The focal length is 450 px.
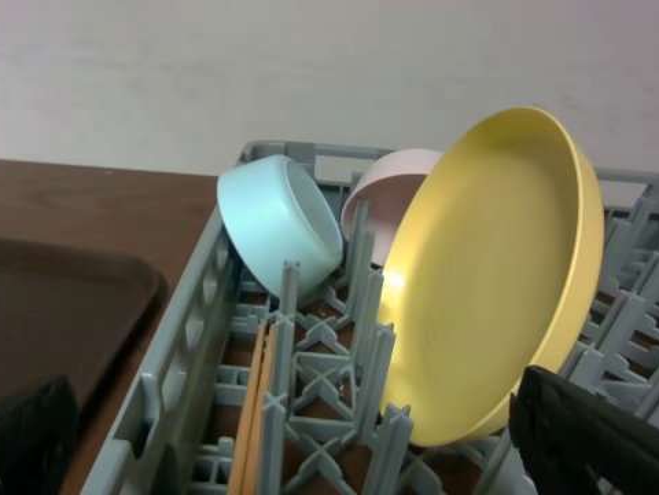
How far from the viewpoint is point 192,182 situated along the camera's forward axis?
577mm

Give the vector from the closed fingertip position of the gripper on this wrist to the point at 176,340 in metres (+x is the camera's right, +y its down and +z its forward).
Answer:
(-0.064, 0.010, 0.113)

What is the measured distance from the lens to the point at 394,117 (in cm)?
57.5

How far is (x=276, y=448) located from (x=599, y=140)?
0.596 metres

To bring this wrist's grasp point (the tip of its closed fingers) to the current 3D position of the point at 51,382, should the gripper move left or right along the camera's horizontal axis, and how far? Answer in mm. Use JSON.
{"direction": "left", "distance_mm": 44}

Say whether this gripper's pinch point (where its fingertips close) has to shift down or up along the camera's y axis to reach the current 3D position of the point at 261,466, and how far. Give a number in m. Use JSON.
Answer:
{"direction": "down", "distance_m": 0.066}

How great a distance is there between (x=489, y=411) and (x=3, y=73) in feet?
2.132

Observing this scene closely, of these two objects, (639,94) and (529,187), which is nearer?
(529,187)

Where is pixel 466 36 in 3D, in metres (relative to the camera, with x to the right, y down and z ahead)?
(0.157, -0.246, 0.533)

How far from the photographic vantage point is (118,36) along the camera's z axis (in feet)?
1.669

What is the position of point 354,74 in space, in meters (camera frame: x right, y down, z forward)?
(0.029, -0.210, 0.545)

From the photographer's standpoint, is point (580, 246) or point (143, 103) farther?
point (143, 103)

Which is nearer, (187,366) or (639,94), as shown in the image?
(187,366)

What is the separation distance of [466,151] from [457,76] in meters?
0.316

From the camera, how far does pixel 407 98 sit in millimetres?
564

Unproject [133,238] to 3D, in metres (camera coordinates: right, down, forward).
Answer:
(-0.204, -0.009, 0.446)

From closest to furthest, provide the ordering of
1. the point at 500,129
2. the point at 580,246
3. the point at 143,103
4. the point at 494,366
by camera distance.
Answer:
the point at 580,246, the point at 494,366, the point at 500,129, the point at 143,103

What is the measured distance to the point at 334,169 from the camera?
0.494 m

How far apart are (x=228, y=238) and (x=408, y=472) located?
0.626 ft

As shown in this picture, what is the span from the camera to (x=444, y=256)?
0.302 meters

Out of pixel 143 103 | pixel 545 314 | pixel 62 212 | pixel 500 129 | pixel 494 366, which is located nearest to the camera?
pixel 545 314

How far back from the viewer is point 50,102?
0.542m

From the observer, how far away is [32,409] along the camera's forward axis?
0.073 metres

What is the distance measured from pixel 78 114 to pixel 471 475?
58.6cm

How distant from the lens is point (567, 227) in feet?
0.651

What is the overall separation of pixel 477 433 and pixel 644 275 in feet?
0.844

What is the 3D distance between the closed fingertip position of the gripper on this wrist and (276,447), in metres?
0.115
